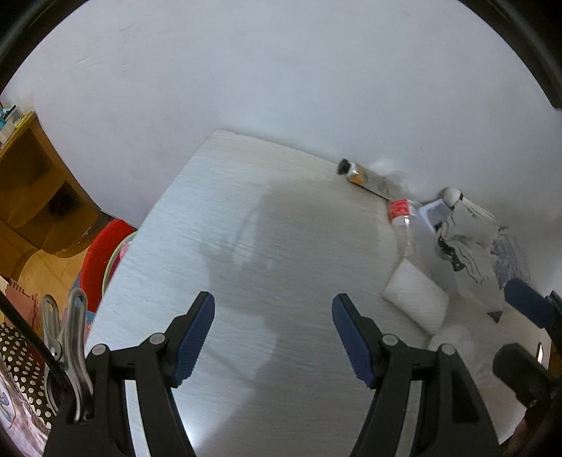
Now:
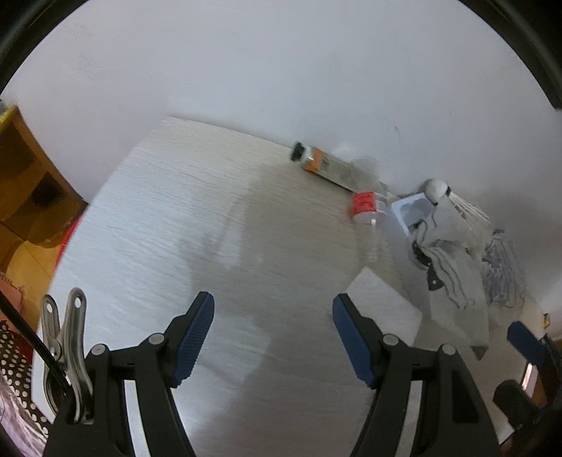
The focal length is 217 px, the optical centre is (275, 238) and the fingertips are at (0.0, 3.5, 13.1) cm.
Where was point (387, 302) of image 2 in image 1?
[419, 287]
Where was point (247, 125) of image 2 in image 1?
[298, 142]
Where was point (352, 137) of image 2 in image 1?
[386, 155]
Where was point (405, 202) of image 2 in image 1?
[429, 207]
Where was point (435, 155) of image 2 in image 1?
[451, 168]
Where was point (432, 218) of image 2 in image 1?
[452, 218]
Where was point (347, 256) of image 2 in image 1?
[388, 251]
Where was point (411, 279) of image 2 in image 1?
[437, 268]
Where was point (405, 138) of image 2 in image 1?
[428, 155]
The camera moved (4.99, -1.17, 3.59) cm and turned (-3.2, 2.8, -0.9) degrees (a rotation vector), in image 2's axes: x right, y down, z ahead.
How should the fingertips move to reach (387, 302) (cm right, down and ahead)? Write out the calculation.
Same point in image 1: (419, 287)
Lens distortion: too large to triangulate
Depth by eye ~ 16.5 cm
Right of the camera ~ 9.8 cm
Down from the camera ~ 5.6 cm
From the fingertips = (right, down, depth) - fingertips = (9.8, 5.6, 16.5) - (0.0, 3.5, 13.1) = (9.8, 2.1, 3.4) cm
Is that point where the fingertips would close? no
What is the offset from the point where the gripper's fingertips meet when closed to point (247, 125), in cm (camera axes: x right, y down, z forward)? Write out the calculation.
Same point in image 1: (298, 142)
Lens distortion: too large to triangulate
Depth by eye ~ 21.4 cm
Right of the camera ~ -3.1 cm
Down from the camera ~ -12.5 cm
From the fingertips = (right, down, depth) - fingertips = (-3.1, -12.5, 21.4) - (0.0, 3.5, 13.1) = (-3.1, -16.0, 8.3) cm
Is that point where the fingertips would close? no
